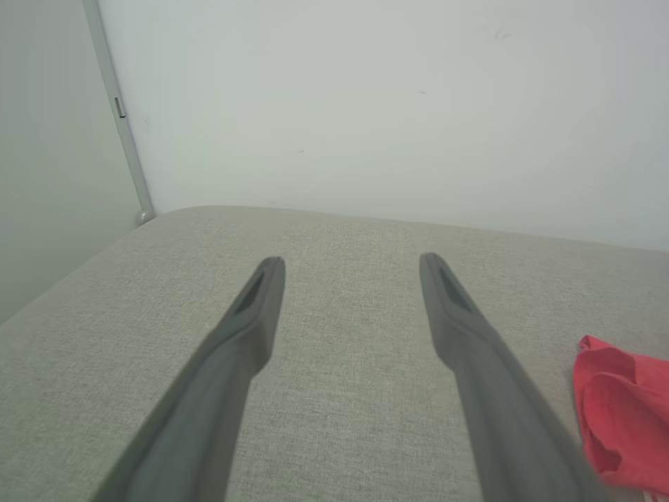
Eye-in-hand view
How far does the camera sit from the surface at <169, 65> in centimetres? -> 62.2
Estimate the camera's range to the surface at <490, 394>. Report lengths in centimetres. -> 6.4
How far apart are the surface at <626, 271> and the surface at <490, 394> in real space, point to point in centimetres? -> 43.6
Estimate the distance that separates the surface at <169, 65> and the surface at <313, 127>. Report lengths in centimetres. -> 27.5
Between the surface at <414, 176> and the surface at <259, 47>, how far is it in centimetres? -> 34.5
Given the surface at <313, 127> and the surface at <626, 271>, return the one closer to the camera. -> surface at <626, 271>
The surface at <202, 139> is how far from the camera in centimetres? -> 68.7
